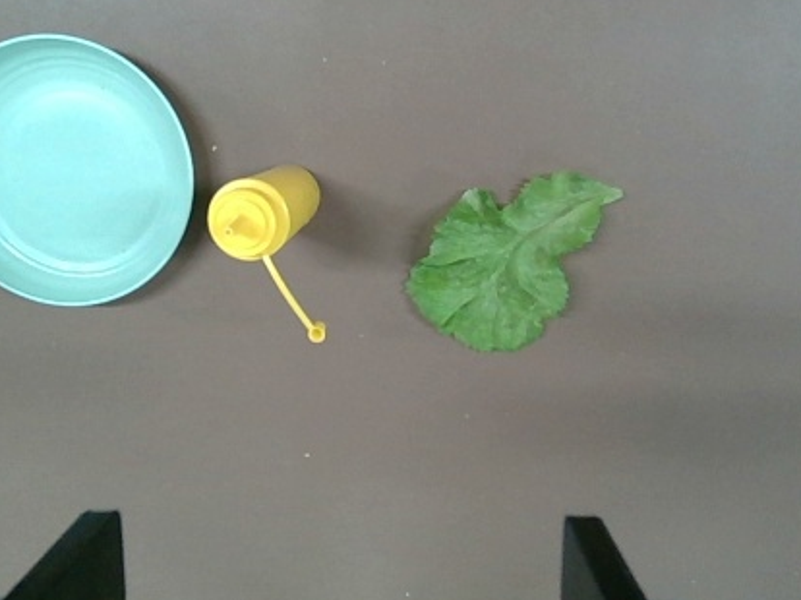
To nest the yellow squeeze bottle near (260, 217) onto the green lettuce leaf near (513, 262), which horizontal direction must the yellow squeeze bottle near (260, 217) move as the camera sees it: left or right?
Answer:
right
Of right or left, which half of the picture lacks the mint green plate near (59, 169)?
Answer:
right
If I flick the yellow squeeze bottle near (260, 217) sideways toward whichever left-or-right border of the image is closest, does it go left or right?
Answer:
left
